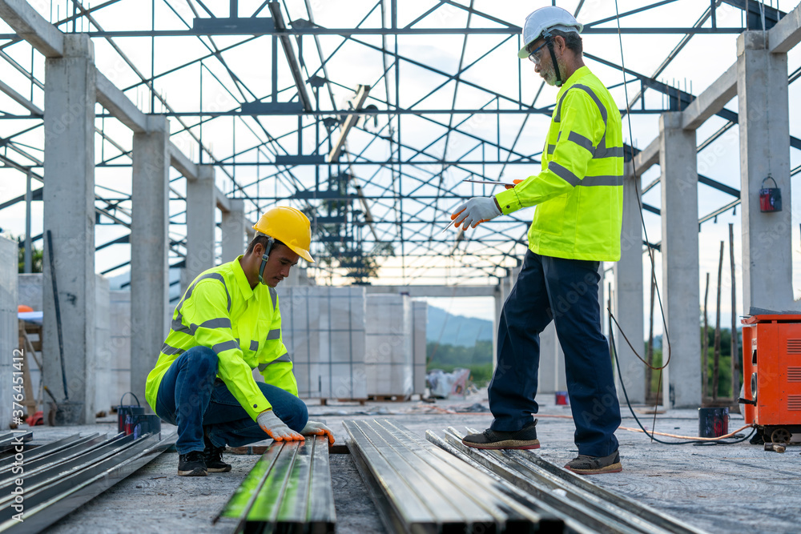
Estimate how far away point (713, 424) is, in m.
6.027
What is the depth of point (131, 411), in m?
6.504
